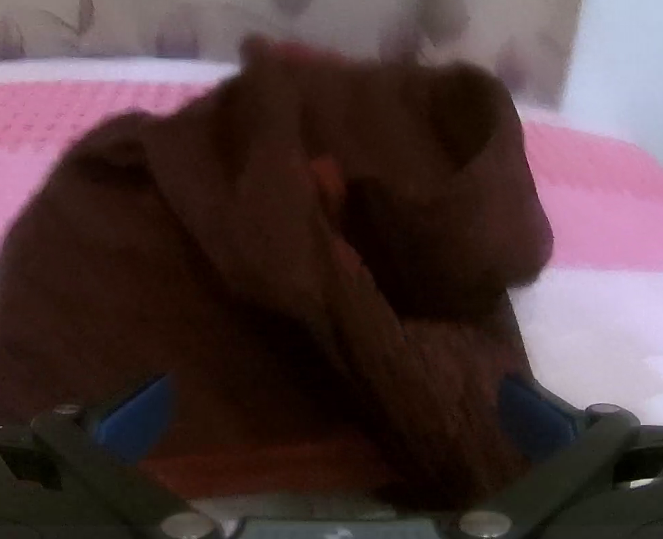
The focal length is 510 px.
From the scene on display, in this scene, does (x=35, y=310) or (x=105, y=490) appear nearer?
(x=105, y=490)

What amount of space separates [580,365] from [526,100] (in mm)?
495

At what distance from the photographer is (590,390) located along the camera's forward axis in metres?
0.30

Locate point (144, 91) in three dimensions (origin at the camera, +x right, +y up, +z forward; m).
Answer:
(-0.204, 0.192, 0.506)

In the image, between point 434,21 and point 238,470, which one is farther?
point 434,21

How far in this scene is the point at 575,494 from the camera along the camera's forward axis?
0.07 meters

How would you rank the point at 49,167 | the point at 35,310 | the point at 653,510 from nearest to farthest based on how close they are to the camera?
the point at 653,510
the point at 35,310
the point at 49,167

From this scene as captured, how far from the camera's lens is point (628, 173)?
1.868 feet

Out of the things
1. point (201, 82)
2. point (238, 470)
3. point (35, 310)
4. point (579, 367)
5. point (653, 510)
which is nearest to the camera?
point (653, 510)

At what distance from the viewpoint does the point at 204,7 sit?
54.7 centimetres

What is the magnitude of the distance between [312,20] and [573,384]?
508 millimetres

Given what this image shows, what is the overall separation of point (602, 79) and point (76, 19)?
0.74 m

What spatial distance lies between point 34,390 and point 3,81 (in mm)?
472

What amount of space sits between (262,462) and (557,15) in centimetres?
65.7

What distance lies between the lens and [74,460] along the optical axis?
7.5cm

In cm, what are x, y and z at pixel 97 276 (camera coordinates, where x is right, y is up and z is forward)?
(-13.3, -0.5, 26.8)

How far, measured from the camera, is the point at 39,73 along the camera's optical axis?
51.7cm

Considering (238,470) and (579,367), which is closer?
(238,470)

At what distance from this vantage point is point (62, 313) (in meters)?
0.25

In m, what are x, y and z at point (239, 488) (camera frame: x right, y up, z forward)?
(-0.041, -0.096, 0.207)

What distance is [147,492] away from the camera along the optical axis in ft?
0.22

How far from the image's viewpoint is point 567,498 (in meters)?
0.07

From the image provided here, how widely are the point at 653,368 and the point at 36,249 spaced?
0.44 metres
